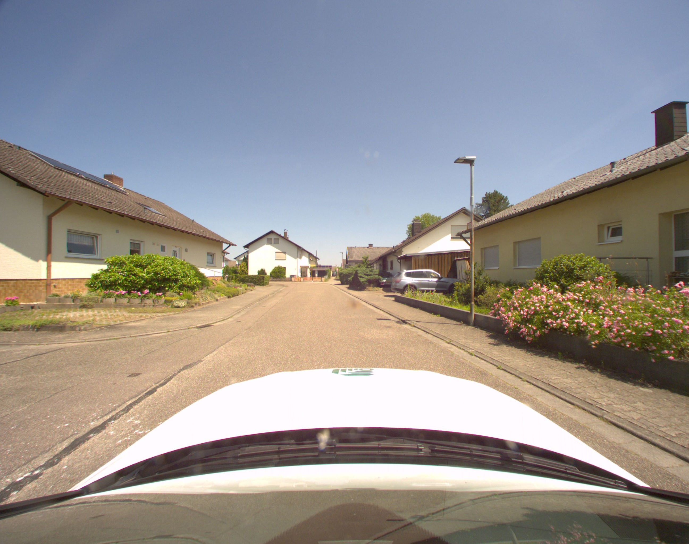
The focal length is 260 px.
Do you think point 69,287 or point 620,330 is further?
point 69,287

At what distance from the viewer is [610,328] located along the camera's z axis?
408cm

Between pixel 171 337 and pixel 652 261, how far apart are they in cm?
1234

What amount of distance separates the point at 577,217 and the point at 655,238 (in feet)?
7.75

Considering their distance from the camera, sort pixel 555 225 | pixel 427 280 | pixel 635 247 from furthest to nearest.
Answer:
pixel 427 280 > pixel 555 225 > pixel 635 247

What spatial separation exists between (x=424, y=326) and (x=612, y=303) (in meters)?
3.92

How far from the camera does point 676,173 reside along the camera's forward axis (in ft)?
20.3

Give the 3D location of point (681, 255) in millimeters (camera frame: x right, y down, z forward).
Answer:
(8243, -362, 6405)

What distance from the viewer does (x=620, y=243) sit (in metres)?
7.48

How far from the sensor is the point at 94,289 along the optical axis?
10.3 metres

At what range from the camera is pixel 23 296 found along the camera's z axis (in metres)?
9.64

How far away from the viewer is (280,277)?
45.8m

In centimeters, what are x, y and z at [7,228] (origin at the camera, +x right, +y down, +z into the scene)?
(-1278, -154, 963)

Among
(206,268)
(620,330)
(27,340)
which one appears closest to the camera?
(620,330)

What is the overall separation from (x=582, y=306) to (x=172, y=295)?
1347 cm

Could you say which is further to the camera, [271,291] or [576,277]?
[271,291]

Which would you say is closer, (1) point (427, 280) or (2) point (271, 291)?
(1) point (427, 280)

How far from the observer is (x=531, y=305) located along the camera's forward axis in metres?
5.24

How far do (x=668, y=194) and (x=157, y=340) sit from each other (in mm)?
12790

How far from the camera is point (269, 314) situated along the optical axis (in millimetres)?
9672

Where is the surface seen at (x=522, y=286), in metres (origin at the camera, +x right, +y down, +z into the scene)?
(3.98, 0.37, 5.91)

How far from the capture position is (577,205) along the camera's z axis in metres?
8.81

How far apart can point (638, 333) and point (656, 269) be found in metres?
4.95
